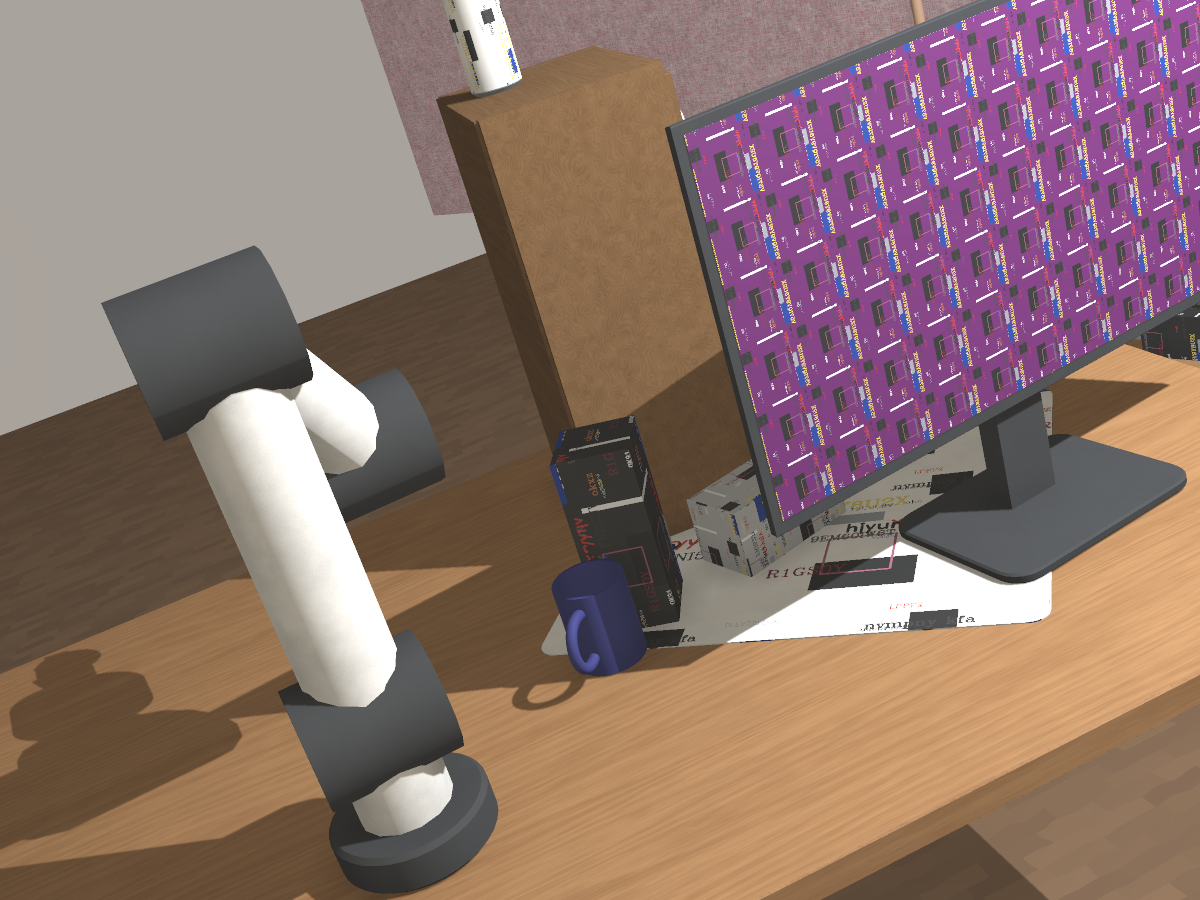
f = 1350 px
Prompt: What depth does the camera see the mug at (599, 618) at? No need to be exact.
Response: The mug at (599, 618) appears at a camera distance of 117 centimetres.

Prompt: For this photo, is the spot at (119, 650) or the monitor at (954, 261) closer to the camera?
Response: Of the monitor at (954, 261) and the spot at (119, 650), the one nearer the lens is the monitor at (954, 261).

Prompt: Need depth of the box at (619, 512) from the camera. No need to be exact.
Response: From the viewpoint of this photo, the box at (619, 512) is 120 centimetres away.

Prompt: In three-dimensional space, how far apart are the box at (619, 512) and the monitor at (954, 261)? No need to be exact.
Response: From the box at (619, 512) to the monitor at (954, 261) it is 36 centimetres.

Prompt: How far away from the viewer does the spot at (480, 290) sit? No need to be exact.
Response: In this image, the depth of the spot at (480, 290) is roughly 533 centimetres.

